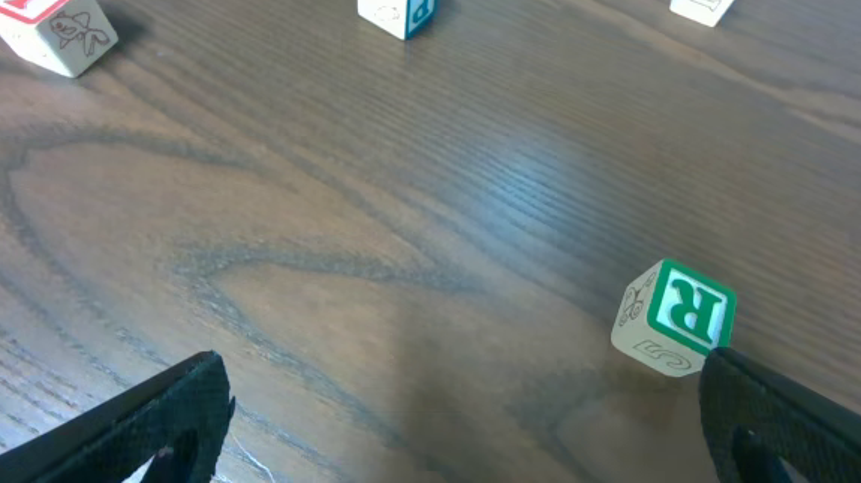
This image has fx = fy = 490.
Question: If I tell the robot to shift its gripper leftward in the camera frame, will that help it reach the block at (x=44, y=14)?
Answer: yes

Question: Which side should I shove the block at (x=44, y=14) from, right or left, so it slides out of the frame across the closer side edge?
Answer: right

